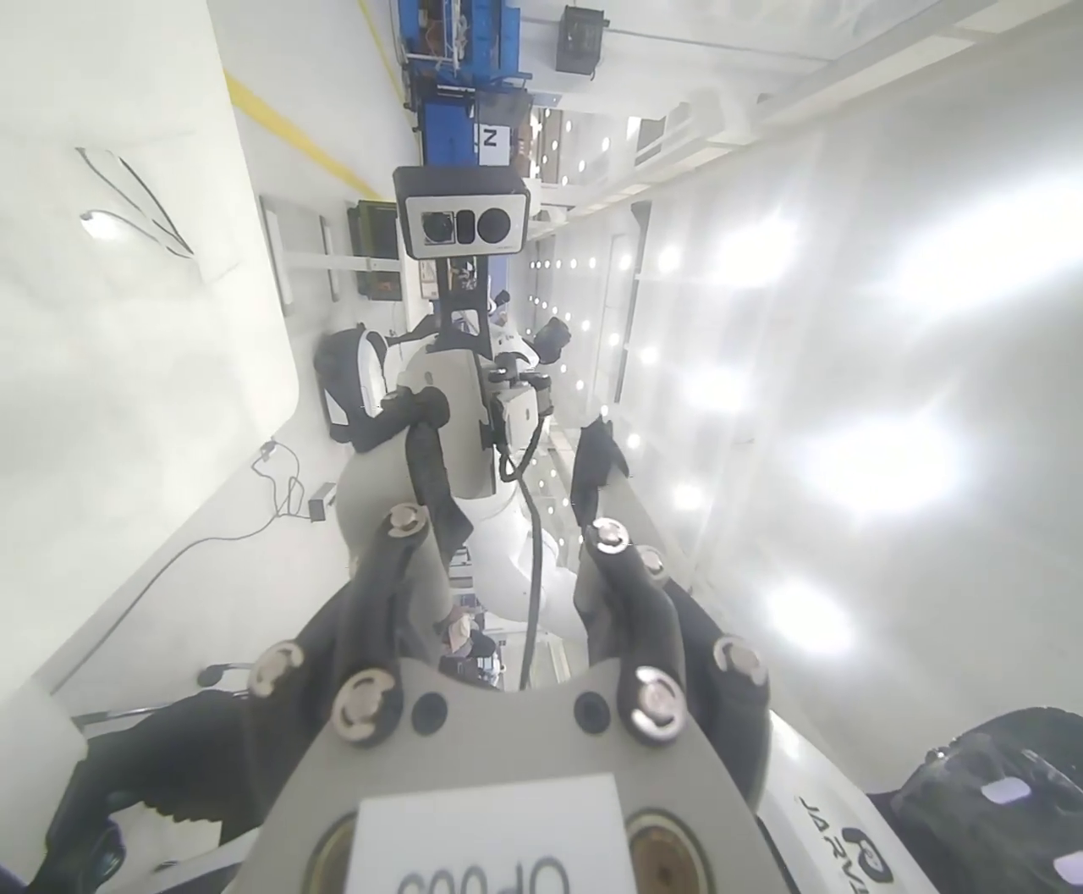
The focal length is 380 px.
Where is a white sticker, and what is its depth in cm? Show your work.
Location: (483, 834)
Edges: (353, 833), (625, 833)
Size in the image = 625 − 353 = 272 px
Real size ≈ 3.4 cm
Depth = focal length × real size / size in the image = 380 × 3.4 / 272 = 4.8 cm
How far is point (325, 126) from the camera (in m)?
2.407
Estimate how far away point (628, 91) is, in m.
4.974
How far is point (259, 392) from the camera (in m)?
0.444
